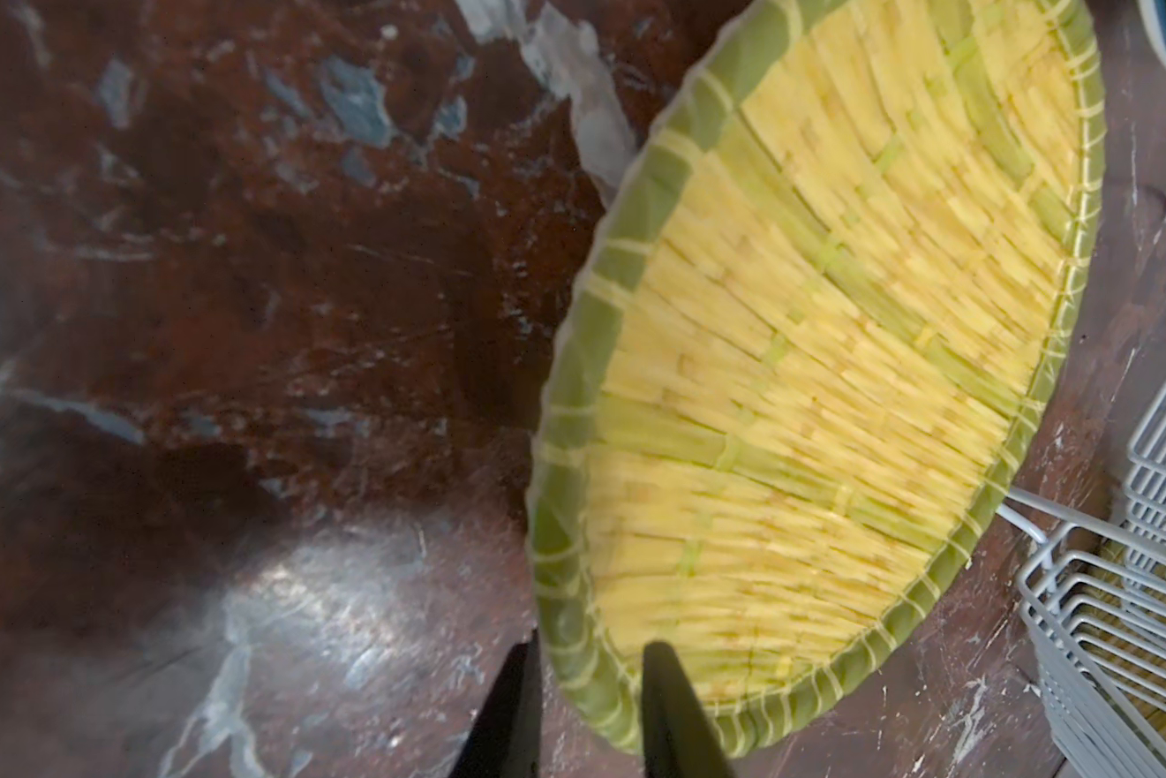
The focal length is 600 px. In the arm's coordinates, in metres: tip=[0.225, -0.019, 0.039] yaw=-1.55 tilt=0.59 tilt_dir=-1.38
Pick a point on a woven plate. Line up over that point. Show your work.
Woven plate: at (816, 336)
Going straight down, the gripper lands at: (576, 650)
Error right in the picture ≈ 0.074 m
Error up in the picture ≈ 0.032 m
Picture right, in the arm's axes = (cos(yaw), sin(yaw)) = (cos(-1.55), sin(-1.55)) = (0.021, -1.000)
Picture up, in the arm's axes = (-sin(yaw), cos(yaw)) = (1.000, 0.021)
Move = error right × picture right + error up × picture up = 0.074 × (0.021, -1.000) + 0.032 × (1.000, 0.021) = (0.034, -0.073) m
Target = tip + move = (0.225, -0.019) + (0.034, -0.073) = (0.259, -0.092) m
Distance to move = √(0.034² + (-0.073)²) = 0.081 m
Lined up before moving (within 0.02 m)? 0.081 ≥ 0.02, so no
